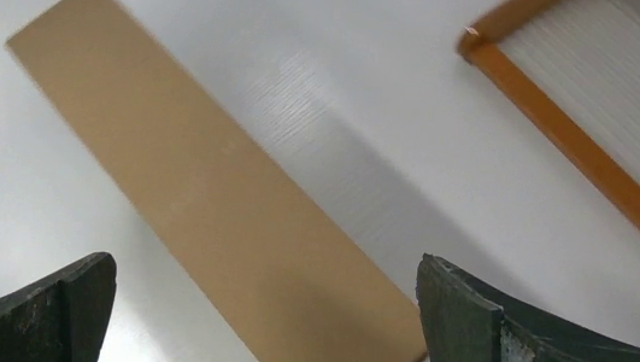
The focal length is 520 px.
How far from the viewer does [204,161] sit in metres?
0.24

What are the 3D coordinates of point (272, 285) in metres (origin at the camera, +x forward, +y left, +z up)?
(0.216, 0.020, -0.043)

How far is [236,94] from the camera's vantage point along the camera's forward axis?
0.45 metres

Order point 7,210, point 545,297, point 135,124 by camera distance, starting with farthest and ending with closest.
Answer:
point 7,210 > point 545,297 > point 135,124

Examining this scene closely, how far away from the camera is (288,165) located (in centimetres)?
42.7

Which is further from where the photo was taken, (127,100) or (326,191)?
(326,191)

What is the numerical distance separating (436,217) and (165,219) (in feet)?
0.77

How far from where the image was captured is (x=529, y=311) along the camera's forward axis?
0.10 metres

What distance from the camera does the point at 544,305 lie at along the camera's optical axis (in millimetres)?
375

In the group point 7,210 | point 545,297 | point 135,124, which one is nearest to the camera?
point 135,124

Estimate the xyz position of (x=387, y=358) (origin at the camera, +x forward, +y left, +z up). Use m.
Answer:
(0.204, -0.026, -0.070)

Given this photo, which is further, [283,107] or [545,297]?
[283,107]

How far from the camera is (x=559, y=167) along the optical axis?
409mm

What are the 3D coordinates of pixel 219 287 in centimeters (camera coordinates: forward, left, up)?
(21.7, 4.3, -4.5)

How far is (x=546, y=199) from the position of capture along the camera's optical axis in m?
0.40

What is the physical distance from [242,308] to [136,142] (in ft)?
0.31

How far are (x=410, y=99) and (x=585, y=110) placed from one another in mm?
132

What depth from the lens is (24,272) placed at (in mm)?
410

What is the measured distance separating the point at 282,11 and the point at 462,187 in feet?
0.74

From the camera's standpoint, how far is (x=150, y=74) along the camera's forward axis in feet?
0.84

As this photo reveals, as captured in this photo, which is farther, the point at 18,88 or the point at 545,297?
the point at 18,88

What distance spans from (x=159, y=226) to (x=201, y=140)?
4.4 centimetres

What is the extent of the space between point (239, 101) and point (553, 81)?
0.26 metres
